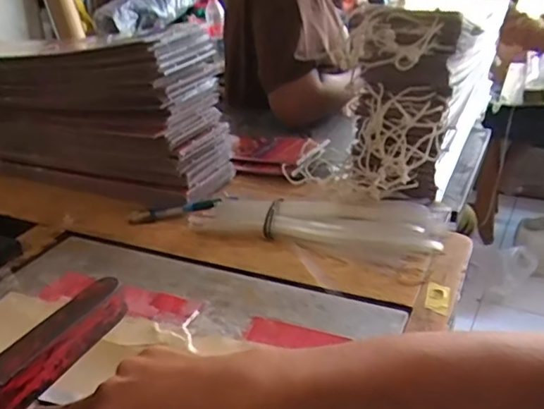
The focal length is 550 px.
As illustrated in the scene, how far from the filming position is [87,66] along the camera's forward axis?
72.3cm

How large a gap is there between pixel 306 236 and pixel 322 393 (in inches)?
11.79

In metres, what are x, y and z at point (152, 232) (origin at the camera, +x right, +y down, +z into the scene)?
(-0.149, 0.035, 0.678)

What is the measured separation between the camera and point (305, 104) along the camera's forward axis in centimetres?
101.4

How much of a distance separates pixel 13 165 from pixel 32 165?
0.040m

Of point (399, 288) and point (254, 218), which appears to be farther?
point (254, 218)

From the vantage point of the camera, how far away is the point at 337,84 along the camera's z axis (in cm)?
106.2

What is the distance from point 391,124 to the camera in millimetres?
674

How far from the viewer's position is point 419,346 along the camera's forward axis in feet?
1.186

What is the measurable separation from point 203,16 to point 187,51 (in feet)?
5.867

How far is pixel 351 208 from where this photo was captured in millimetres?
669

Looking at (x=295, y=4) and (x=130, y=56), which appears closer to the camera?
(x=130, y=56)

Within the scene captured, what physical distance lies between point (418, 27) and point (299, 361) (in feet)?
1.494

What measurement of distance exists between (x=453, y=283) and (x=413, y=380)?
216mm

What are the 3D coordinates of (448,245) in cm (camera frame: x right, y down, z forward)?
(19.6, 4.6, 60.6)

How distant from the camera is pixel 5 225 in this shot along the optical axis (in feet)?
2.403

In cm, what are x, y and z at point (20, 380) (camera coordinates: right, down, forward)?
(-16.4, 11.5, 35.6)

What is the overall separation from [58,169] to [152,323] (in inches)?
17.06

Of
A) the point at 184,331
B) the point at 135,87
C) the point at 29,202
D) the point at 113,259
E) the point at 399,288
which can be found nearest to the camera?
the point at 184,331

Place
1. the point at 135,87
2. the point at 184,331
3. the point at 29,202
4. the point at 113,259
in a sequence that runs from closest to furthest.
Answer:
the point at 184,331 < the point at 113,259 < the point at 135,87 < the point at 29,202

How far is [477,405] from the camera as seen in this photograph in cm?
35.4

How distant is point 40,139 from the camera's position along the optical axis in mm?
830
